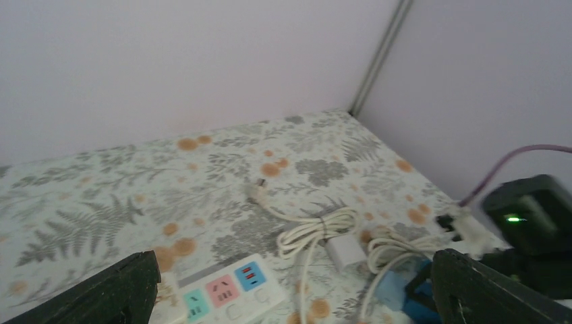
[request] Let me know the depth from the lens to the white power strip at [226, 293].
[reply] 37.3cm.
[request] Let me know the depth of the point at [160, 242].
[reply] 43.4cm.
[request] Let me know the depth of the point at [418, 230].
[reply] 59.2cm.
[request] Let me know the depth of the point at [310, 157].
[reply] 68.3cm.
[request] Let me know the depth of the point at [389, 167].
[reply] 73.8cm.
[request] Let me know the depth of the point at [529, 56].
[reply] 56.8cm.
